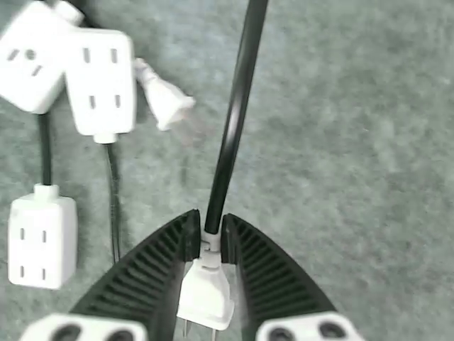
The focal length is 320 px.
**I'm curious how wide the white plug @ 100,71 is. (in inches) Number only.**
1.4

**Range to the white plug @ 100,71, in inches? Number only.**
6.1

